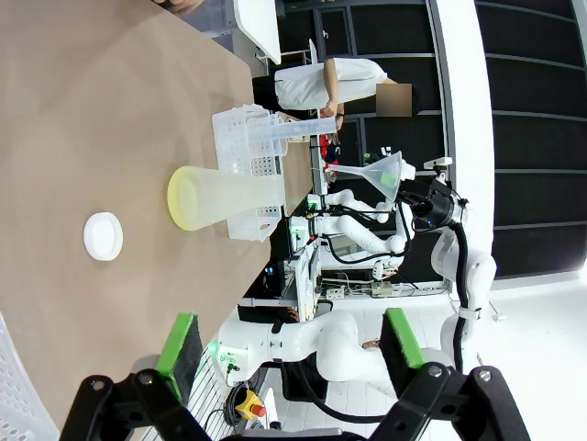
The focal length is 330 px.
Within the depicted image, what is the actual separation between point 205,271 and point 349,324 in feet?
1.569

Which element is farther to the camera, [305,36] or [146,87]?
[305,36]

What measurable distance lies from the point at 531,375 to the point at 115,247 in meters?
4.121

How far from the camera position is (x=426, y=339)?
3894 mm

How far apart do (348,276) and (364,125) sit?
2340mm

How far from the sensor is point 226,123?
2.083 ft

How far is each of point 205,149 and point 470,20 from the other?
15.216ft

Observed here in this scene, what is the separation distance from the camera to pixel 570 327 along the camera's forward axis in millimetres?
3244

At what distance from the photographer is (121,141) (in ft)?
1.196

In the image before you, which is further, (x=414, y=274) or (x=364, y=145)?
(x=414, y=274)

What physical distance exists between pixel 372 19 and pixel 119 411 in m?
4.799

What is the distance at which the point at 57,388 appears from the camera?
0.233 m

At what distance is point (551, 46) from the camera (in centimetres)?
325.5

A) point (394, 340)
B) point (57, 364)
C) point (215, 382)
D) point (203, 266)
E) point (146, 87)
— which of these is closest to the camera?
point (394, 340)

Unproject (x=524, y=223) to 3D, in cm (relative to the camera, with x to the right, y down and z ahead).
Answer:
(352.8, -4.5, 419.6)

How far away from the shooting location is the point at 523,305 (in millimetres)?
3994

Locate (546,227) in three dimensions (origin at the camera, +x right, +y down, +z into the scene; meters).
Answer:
(3.993, 0.011, 4.145)

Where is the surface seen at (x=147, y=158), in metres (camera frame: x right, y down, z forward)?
(-0.200, -0.094, 0.422)

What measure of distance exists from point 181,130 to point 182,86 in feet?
0.267

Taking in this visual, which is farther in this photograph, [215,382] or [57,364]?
[215,382]

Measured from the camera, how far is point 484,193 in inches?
163.23

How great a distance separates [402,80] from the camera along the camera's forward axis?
404.0cm

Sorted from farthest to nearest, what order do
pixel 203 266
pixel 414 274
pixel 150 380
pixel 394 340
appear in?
1. pixel 414 274
2. pixel 203 266
3. pixel 394 340
4. pixel 150 380
